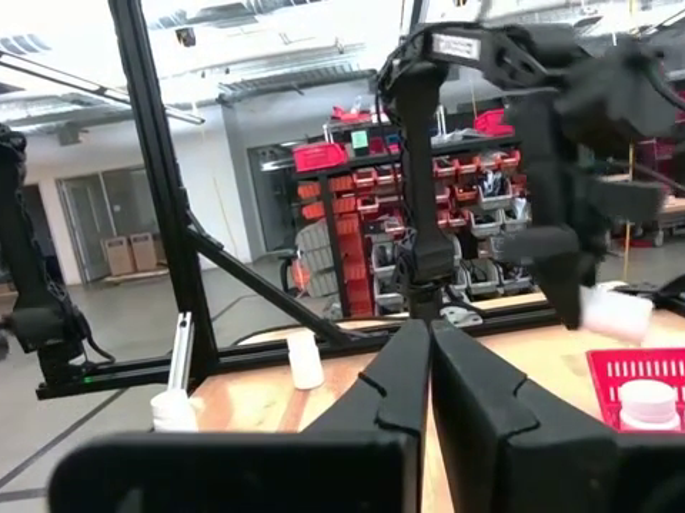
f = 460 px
[INFO] pixel (211, 32) to pixel (159, 321) depth separation (m): 0.68
[INFO] distance camera to pixel (79, 144) (m): 5.08
[INFO] pixel (209, 324) depth (from camera) (m): 0.75
